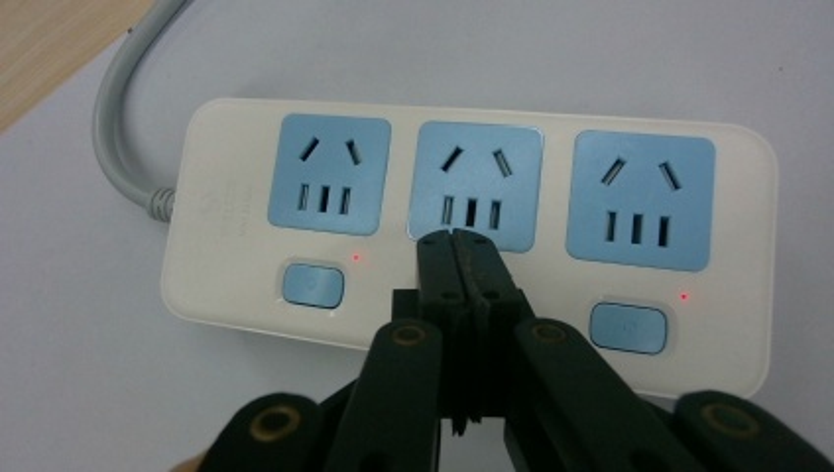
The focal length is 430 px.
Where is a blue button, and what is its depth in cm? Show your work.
Pixel: (626, 327)
Opposite edges: (592, 324), (666, 333)
Apparent span = sqrt((666 - 592)**2 + (333 - 324)**2) = 75 px
Real span ~ 1.8 cm
Depth = focal length * real span / apparent span = 430 * 1.8 / 75 = 10.3 cm
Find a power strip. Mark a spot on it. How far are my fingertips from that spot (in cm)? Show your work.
Where the fingertips would meet: at (455, 260), depth ~ 11.2 cm
Power strip: at (620, 205), depth ~ 10.8 cm
Forward = object depth - fingertip depth = 10.8 - 11.2 = -0.4 cm
Right of the fingertips ~ 4.2 cm
Down from the fingertips ~ -1.4 cm
Straight-line distance = sqrt(forward**2 + right**2 + down**2) = sqrt((-0.4)**2 + 4.2**2 + (-1.4)**2) = 4.4 cm
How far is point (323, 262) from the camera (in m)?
0.120
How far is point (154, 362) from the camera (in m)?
0.157
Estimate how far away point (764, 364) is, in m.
0.099
